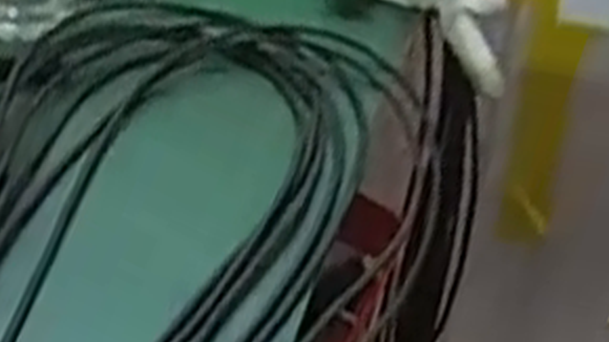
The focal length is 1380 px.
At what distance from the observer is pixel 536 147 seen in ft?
3.774

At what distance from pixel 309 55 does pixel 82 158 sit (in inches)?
8.10

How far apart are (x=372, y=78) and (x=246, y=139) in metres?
0.106

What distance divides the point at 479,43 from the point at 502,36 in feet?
0.121

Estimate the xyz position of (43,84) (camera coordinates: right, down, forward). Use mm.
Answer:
(-137, -45, 719)

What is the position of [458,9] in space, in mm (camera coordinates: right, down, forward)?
(93, -98, 859)

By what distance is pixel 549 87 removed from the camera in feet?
3.583

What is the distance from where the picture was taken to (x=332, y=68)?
752 millimetres

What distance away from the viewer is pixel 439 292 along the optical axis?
96.4 cm

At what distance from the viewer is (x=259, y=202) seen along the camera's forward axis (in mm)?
897

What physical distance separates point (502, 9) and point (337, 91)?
0.676 ft

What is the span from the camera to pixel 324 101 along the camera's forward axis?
2.359ft

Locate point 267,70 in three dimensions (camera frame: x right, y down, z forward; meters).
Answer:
(-0.021, -0.055, 0.764)

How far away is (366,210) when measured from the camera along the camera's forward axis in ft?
2.889

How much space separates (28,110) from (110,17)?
0.100 metres

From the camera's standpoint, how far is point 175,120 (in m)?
0.802

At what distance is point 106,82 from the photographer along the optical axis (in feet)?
2.429

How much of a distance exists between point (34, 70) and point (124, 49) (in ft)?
0.175
